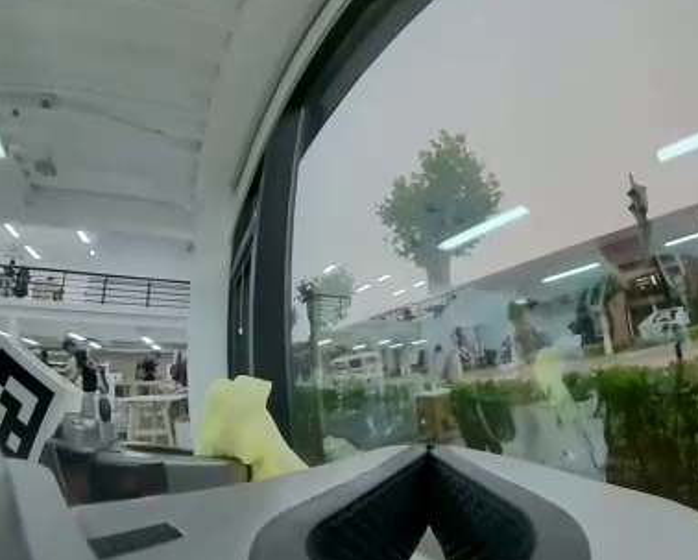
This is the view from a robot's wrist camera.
[request] Camera distance of the spot at pixel x=281, y=261?
1: 1.08 m
2: 0.56 m
[reply] 1: 1.08 m
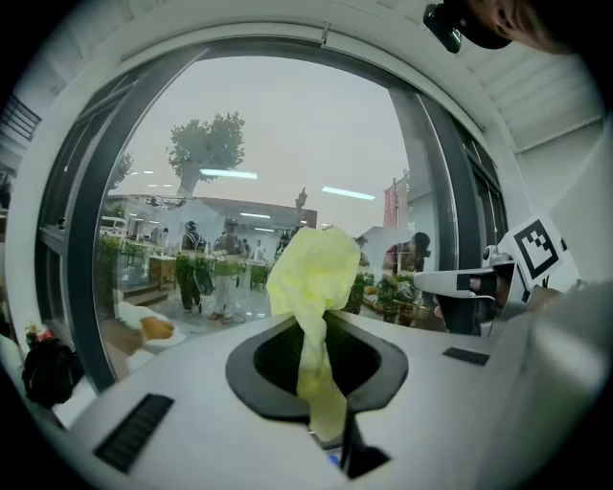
[request] Camera distance of the spot at pixel x=320, y=370?
1: 0.09 m
2: 0.14 m
[reply] 1: 0.09 m
